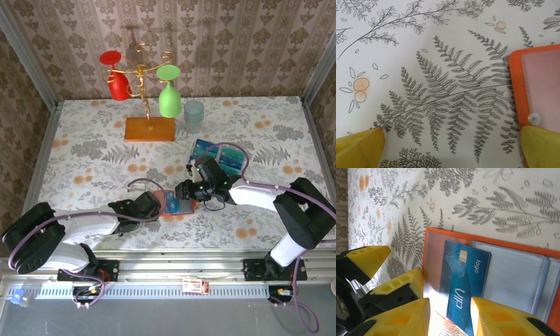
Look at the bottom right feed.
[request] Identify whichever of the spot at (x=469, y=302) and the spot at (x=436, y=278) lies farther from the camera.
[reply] spot at (x=436, y=278)
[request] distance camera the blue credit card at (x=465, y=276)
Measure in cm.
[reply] 13.4
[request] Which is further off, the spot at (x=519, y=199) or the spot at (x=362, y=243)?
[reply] spot at (x=362, y=243)
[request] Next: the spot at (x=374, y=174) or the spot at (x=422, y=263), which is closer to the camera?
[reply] spot at (x=422, y=263)
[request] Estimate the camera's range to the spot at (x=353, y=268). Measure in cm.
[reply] 21.5
